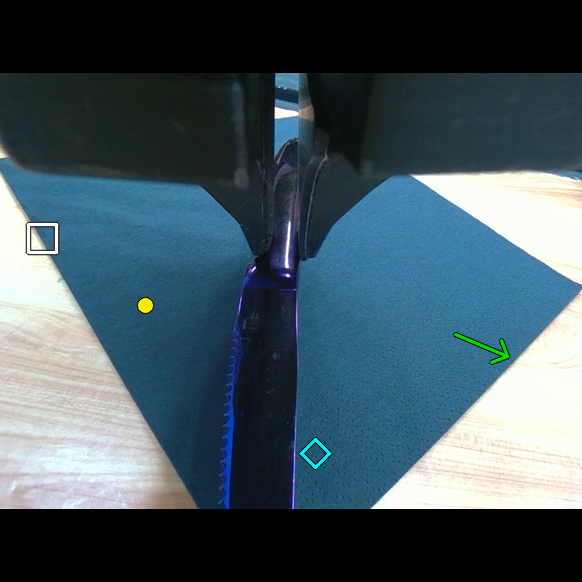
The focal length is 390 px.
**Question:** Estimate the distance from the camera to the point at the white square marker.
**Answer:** 14.5 cm

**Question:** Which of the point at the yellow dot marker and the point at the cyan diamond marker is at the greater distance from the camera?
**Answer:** The point at the yellow dot marker

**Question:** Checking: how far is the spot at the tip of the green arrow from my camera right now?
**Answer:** 15.1 cm

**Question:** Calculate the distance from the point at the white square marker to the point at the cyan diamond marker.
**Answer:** 12.5 cm

